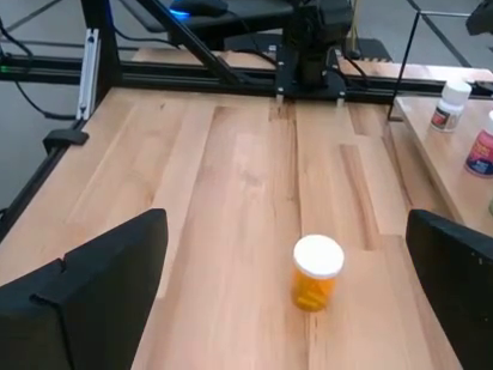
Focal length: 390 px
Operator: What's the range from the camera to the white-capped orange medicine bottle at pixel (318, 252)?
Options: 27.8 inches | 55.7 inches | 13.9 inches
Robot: 13.9 inches
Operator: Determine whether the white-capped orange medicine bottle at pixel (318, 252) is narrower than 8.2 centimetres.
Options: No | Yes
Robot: Yes
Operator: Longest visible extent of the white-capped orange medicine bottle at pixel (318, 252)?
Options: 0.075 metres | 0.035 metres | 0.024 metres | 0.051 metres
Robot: 0.075 metres
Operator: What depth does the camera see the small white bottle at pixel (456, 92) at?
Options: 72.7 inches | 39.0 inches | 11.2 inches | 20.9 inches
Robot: 20.9 inches
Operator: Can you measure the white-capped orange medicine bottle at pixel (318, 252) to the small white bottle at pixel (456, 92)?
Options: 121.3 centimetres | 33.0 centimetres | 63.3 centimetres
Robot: 33.0 centimetres
